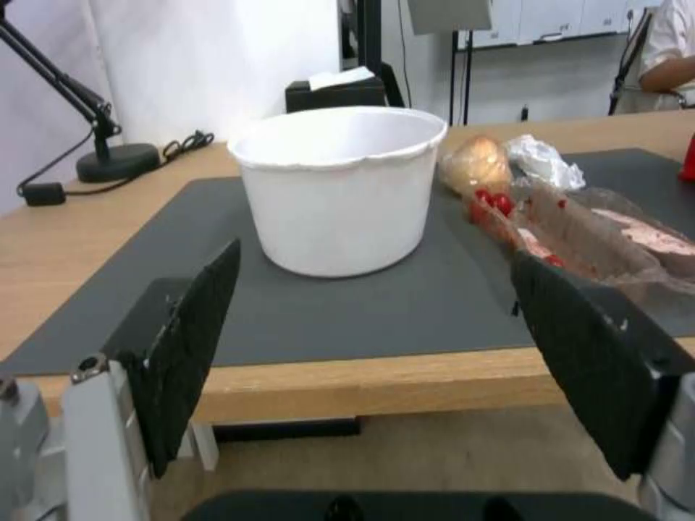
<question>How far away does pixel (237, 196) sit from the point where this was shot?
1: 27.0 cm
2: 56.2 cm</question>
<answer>2</answer>
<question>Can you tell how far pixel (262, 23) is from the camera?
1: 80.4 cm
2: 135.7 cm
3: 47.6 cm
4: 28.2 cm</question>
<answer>1</answer>
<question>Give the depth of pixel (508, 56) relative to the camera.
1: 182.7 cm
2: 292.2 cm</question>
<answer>2</answer>
